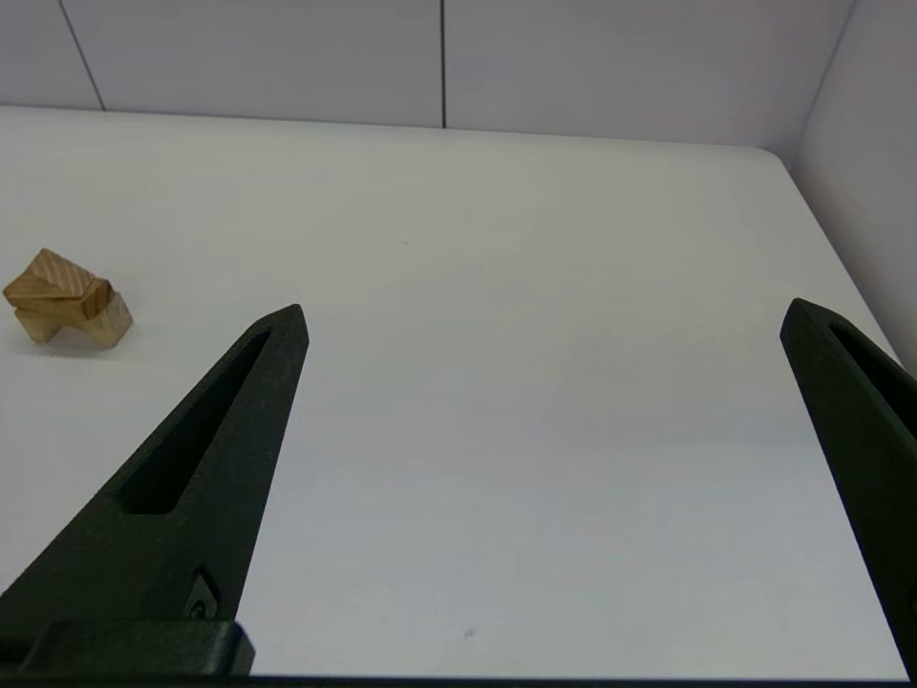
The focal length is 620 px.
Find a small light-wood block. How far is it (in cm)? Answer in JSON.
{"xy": [57, 294], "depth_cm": 40.6}
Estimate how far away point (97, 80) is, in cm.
66.6
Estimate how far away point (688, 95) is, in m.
0.648
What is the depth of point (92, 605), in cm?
6.5
